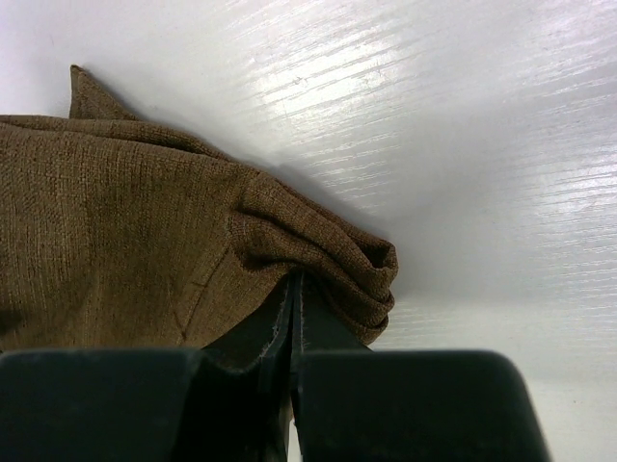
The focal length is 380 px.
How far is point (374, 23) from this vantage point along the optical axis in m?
0.108

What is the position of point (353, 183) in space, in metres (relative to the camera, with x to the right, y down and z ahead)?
(0.015, -0.017, 0.132)

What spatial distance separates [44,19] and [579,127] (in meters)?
0.188

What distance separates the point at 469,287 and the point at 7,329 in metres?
0.189

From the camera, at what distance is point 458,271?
0.133 metres

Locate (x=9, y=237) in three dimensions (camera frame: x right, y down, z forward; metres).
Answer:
(-0.113, 0.001, 0.141)

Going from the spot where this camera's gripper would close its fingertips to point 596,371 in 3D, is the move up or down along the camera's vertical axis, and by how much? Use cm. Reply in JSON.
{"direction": "down", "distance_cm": 2.9}

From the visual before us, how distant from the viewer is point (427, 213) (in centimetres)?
12.7

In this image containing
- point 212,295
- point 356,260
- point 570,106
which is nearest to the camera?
point 570,106

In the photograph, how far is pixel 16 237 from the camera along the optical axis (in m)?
0.142

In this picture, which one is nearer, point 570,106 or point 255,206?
point 570,106

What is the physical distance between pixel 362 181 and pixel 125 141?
0.085 m

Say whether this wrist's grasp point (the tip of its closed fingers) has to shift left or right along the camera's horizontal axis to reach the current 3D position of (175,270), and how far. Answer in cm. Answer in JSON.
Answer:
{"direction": "left", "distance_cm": 5.0}

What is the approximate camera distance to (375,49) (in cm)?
11.1

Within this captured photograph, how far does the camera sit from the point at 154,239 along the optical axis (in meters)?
0.150

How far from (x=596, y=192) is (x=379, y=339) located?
0.091 metres

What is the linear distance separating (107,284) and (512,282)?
0.505 feet

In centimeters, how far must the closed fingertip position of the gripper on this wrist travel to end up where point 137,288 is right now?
6.8

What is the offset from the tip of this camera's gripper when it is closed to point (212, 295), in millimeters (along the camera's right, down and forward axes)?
(-35, 6, 7)

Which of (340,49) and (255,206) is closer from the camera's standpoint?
(340,49)

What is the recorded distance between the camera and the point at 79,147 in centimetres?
13.2

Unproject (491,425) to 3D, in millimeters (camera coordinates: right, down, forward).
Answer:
(14, 15, 30)

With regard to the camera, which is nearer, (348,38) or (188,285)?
(348,38)

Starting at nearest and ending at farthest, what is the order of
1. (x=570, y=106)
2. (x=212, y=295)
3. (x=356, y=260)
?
(x=570, y=106), (x=356, y=260), (x=212, y=295)

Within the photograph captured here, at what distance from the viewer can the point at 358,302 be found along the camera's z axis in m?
0.133

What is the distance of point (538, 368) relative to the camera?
13.8 centimetres

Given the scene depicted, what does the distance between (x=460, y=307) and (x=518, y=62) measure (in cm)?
8.2
